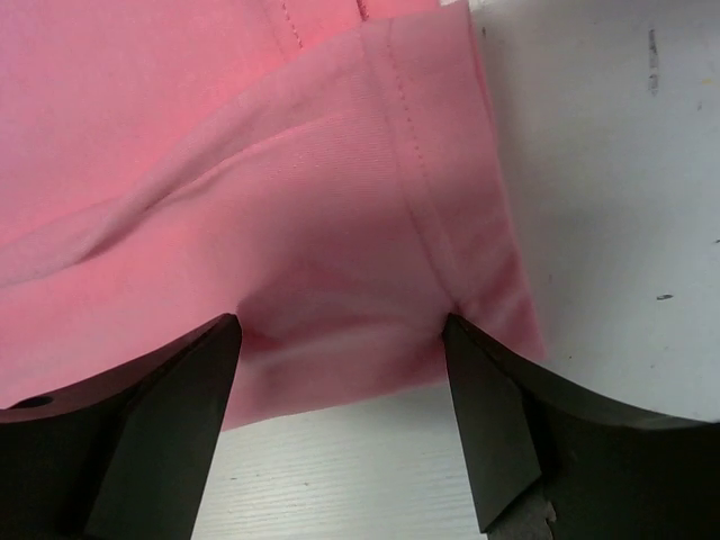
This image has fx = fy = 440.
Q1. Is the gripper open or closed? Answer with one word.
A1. Open

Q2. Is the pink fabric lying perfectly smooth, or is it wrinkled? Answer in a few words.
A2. Wrinkled, with some creases

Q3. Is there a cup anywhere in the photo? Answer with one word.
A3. No

Q4. How far to go forward till I'm level with the hem at 437,203?
A4. 17 mm

Q5. Does the hem at 437,203 appear on the left or right relative to the tool tip?
A5. Right

